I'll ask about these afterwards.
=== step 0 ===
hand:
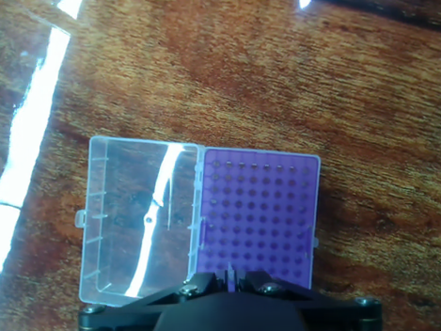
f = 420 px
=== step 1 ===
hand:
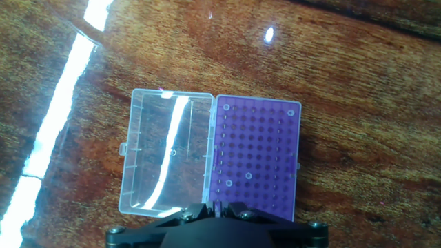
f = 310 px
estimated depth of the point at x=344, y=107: 34.6 centimeters
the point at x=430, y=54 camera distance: 35.2 centimeters
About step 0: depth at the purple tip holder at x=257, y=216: 29.5 centimeters
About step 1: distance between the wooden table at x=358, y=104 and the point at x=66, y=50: 32.8 centimeters
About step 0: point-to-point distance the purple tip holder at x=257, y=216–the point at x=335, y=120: 10.5 centimeters
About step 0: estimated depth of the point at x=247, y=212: 29.6 centimeters
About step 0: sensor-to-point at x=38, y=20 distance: 34.4 centimeters
